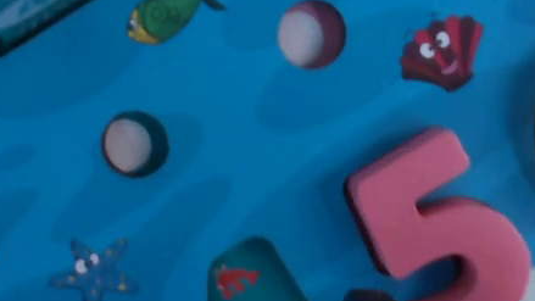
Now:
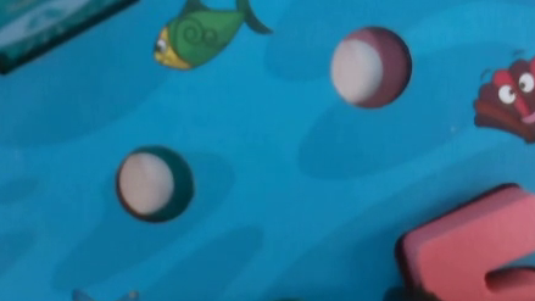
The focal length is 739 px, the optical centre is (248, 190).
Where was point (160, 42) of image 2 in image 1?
[131, 21]
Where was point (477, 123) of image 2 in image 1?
[403, 77]
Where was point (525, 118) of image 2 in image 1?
[444, 70]
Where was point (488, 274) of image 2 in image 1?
[417, 202]
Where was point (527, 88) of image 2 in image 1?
[443, 44]
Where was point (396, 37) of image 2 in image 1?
[331, 7]
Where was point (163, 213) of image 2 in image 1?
[144, 169]
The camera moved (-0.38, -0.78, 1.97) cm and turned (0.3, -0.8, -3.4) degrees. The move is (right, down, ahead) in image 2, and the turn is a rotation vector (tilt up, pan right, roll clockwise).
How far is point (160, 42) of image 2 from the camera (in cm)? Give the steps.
Same point in image 1: (131, 21)
Lens distortion: small
Corrected for the turn = (131, 21) rotated by (-0.3, 0.8, 3.4) degrees = (152, 19)
Shift in y = 19 - 42 = -23 px
Pixels from centre = 19 - 190 = -171 px
Depth = (focal length × move down - pixels from centre × move ahead) / shift = (739 × (-0.78) - (-171) × 1.97) / (-23) = (-576.42 - (-336.87)) / (-23) = -239.55 / (-23) = 10.4 cm
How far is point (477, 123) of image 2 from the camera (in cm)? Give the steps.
Same point in image 1: (403, 77)
Lens distortion: small
Corrected for the turn = (403, 77) rotated by (-0.3, 0.8, 3.4) degrees = (420, 90)
Shift in x = 420 - 477 = -57 px
Pixels from centre = 420 - 248 = 172 px
Depth = (focal length × move right - pixels from centre × move ahead) / shift = (739 × (-0.38) - 172 × 1.97) / (-57) = (-280.82 - 338.84) / (-57) = -619.66 / (-57) = 10.9 cm
